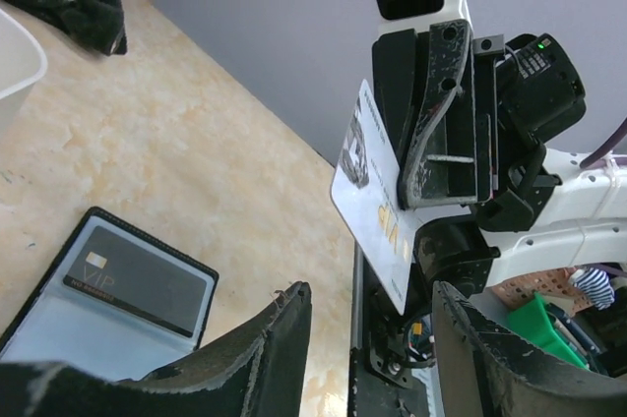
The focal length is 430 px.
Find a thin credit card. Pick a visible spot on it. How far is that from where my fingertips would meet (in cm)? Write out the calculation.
Where the fingertips would meet: pixel (370, 291), depth ~ 14.9 cm
Thin credit card: pixel (118, 272), depth ~ 27.7 cm
Forward = object depth - fingertip depth = 27.7 - 14.9 = 12.8 cm
Right of the fingertips ~ -16.6 cm
Down from the fingertips ~ 0.5 cm
Straight-line distance = sqrt(forward**2 + right**2 + down**2) = sqrt(12.8**2 + (-16.6)**2 + 0.5**2) = 21.0 cm
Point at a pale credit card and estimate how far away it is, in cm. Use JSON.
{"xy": [382, 225], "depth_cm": 16.0}
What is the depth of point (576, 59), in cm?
63.4
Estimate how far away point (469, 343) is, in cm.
9.4
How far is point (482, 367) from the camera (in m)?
0.08
